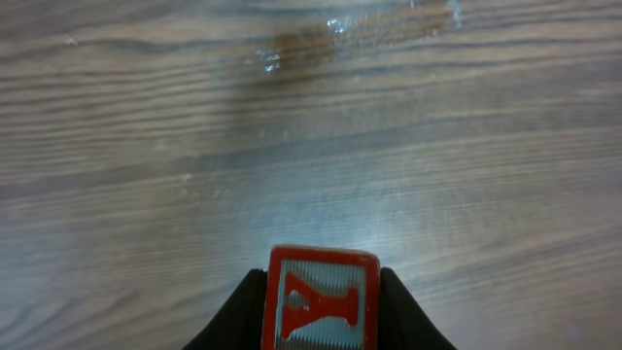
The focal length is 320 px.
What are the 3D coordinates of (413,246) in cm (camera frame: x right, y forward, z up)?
(6.8, 21.1, -4.7)

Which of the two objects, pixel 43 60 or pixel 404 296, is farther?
pixel 43 60

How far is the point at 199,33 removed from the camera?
0.16 m

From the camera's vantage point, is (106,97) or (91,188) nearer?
(106,97)

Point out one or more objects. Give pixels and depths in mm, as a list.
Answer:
- cube [323,298]: 76 mm

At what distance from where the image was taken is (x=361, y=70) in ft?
0.55

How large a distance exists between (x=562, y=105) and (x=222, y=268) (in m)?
0.23

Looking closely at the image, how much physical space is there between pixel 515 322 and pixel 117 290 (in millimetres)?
298

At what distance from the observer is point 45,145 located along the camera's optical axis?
6.97 inches

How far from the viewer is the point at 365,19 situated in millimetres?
157

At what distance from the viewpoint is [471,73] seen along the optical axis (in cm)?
16.9

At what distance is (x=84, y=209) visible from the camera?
0.635ft

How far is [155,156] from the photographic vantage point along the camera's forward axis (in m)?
0.18

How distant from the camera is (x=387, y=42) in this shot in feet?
0.53

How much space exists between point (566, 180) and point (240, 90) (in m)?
0.20

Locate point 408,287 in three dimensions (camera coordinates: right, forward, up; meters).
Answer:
(0.069, 0.225, -0.080)

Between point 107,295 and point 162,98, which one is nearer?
point 162,98
